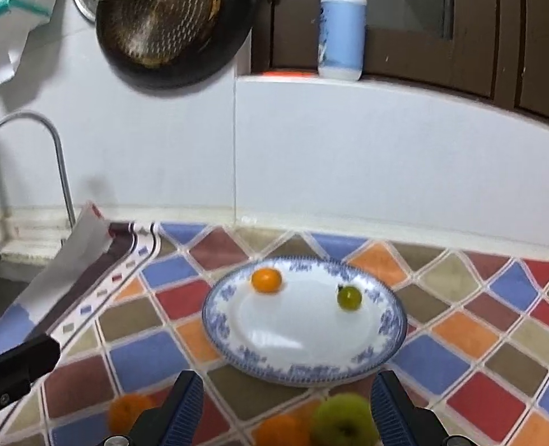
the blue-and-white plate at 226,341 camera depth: 31.3 centimeters
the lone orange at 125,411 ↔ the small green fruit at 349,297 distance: 25.9 centimeters
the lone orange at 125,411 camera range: 20.6 centimeters
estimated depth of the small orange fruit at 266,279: 39.6 centimeters
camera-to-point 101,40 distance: 38.9 centimeters
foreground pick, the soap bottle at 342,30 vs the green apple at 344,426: The green apple
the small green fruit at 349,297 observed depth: 37.1 centimeters
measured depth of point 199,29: 36.8 centimeters
